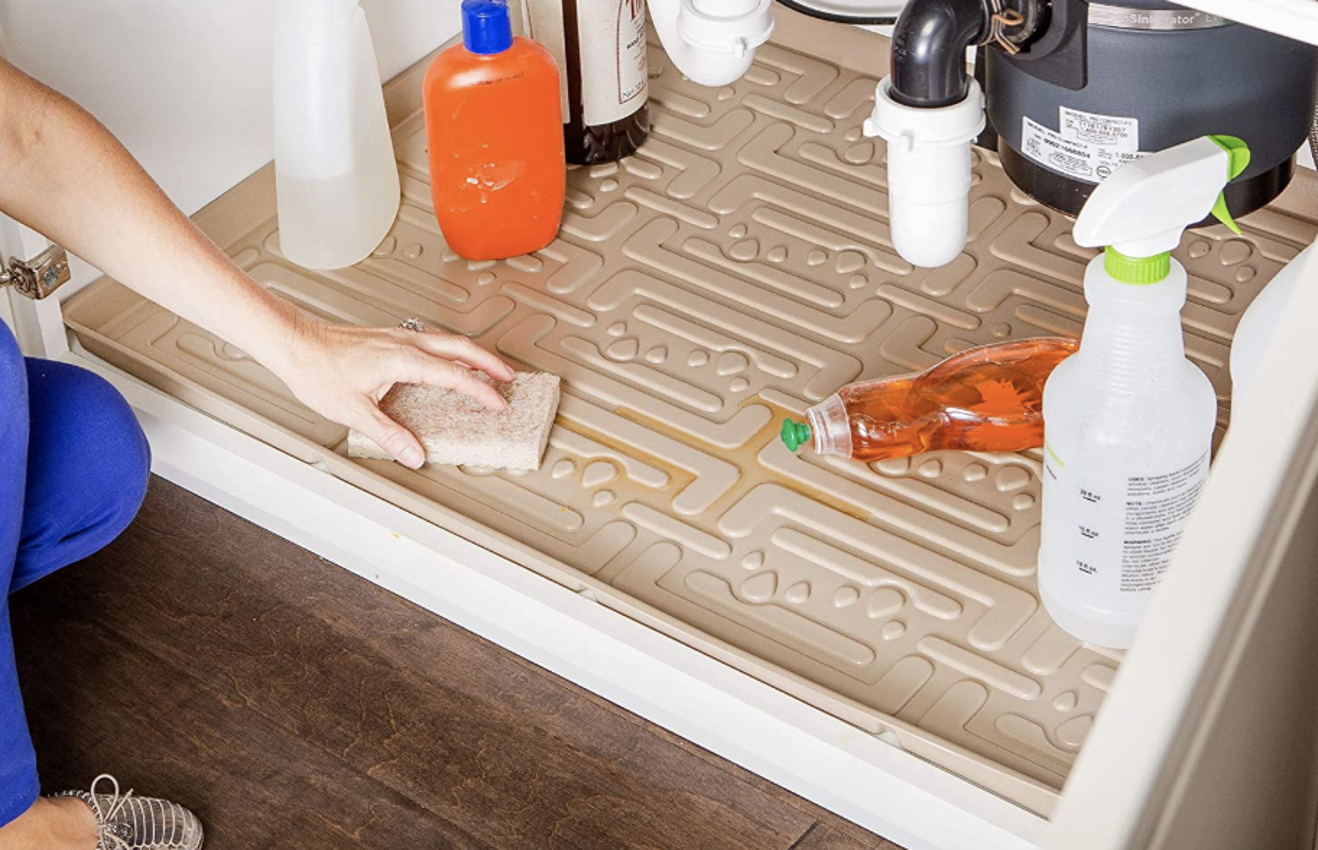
the orange plastic bottle at <941, 406> vs the white plastic bottle with handle at <1130, 396> nearer camera - The white plastic bottle with handle
camera range to the gray sponge - 1.47 m
closer to camera (the spot at <503, 515> vs the green spray trigger nozzle at <1233, 172>) - The green spray trigger nozzle at <1233, 172>
